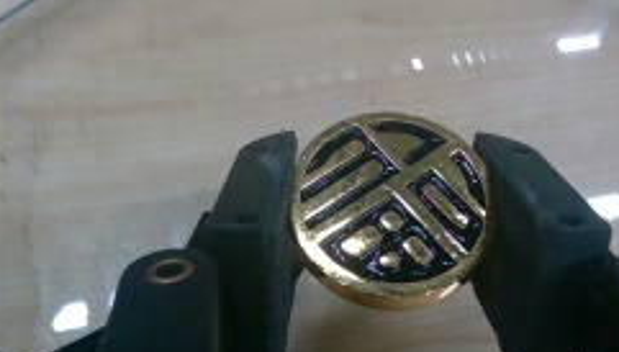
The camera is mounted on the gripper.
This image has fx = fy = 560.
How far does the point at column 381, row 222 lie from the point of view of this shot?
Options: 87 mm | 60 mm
87 mm
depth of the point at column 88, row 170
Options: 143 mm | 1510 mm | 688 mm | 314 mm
143 mm
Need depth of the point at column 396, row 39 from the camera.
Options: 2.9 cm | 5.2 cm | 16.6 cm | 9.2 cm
16.6 cm
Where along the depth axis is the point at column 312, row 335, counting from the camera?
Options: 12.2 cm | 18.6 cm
12.2 cm
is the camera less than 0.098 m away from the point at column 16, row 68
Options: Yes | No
No
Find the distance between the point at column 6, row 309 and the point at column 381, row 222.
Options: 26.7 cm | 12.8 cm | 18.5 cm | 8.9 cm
8.9 cm
